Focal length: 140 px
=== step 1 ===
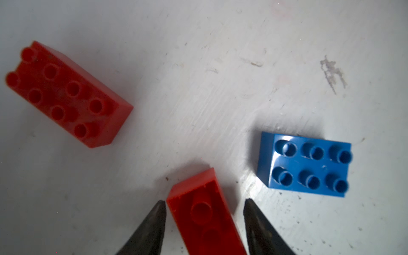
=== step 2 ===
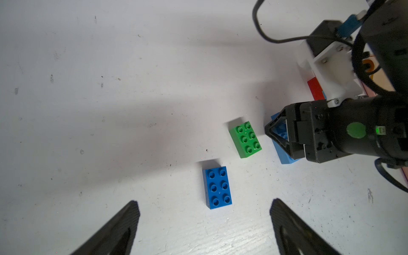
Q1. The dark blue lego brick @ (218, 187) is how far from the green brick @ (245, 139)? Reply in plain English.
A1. Around 81 mm, point to point.

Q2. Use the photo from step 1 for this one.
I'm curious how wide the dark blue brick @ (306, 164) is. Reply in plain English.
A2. I'd put it at 31 mm.

